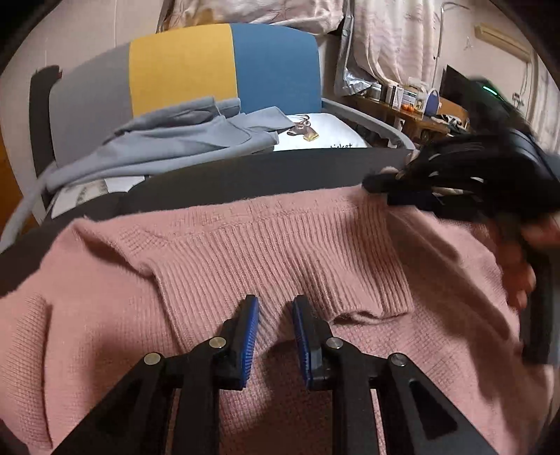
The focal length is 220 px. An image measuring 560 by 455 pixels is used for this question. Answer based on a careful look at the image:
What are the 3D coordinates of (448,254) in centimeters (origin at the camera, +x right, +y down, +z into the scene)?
(15.7, 0.9, 14.9)

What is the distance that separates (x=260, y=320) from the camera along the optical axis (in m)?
0.115

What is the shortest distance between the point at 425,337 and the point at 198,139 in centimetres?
58.7

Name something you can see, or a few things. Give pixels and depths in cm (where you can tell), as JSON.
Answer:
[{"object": "grey garment", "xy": [174, 139], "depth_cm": 47.8}, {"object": "white deer-print cushion", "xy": [325, 133], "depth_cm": 61.8}, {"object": "chair", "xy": [182, 66]}, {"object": "cluttered desk", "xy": [413, 108], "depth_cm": 89.9}, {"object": "pink knit sweater", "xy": [104, 315], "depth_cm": 10.3}, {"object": "dark table", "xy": [244, 182], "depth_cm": 24.2}]

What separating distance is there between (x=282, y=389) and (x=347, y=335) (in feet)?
0.162

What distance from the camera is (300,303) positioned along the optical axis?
0.353 ft

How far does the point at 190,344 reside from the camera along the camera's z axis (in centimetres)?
9.8

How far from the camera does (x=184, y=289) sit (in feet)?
0.383

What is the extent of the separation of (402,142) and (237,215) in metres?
0.630

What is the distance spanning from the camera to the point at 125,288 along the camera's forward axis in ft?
0.394

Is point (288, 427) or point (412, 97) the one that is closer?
point (288, 427)

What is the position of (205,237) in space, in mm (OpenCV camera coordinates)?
(-48, -5, 142)

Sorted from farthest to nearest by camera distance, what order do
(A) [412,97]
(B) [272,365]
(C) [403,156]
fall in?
1. (A) [412,97]
2. (C) [403,156]
3. (B) [272,365]

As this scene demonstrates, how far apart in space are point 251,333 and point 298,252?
0.065 m

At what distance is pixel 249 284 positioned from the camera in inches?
4.97

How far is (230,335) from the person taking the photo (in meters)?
0.086

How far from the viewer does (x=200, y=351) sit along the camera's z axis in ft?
0.236

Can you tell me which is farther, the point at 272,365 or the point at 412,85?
the point at 412,85
